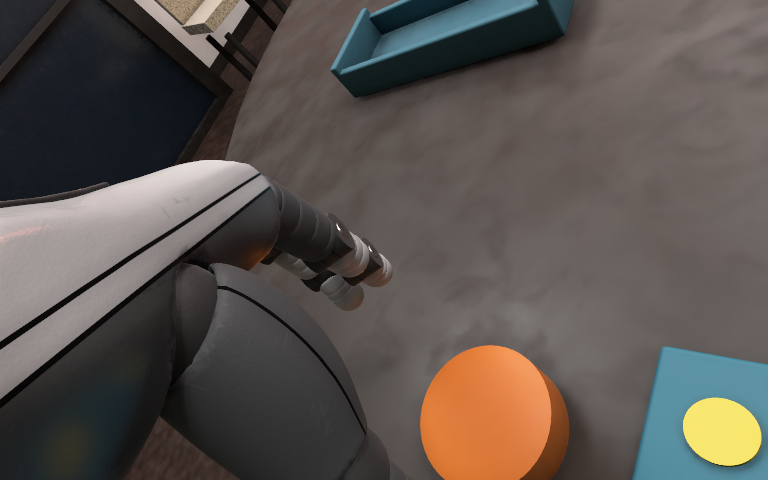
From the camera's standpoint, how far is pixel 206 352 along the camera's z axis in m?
0.079

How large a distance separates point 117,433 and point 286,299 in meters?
0.035

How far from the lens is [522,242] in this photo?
0.248 meters

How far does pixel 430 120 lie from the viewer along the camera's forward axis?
13.87 inches

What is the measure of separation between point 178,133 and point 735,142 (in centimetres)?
325.4

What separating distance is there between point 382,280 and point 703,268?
0.124 metres

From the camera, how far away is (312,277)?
0.669 feet

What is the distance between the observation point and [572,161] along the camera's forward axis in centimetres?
25.6

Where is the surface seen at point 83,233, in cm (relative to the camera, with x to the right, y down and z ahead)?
(-4.2, -0.1, 6.9)

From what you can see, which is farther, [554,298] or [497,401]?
[554,298]

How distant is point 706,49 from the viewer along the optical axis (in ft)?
0.794

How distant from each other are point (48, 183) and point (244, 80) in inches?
51.95

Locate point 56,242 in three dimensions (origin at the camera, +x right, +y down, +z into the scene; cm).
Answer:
(-4.3, 0.0, 6.5)

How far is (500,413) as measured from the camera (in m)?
0.185

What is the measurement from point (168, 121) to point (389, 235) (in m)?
3.101

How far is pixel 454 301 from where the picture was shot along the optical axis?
0.835ft

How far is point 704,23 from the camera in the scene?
0.251m

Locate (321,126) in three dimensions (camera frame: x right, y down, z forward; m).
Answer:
(-0.057, -0.103, 0.452)

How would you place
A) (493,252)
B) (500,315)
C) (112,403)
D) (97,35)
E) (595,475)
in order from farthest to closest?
(97,35) > (493,252) > (500,315) > (595,475) > (112,403)

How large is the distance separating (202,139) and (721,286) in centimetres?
328.8

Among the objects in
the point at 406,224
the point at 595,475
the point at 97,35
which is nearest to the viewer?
the point at 595,475

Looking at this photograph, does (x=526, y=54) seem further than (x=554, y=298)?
Yes

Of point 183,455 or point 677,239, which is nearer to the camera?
point 677,239
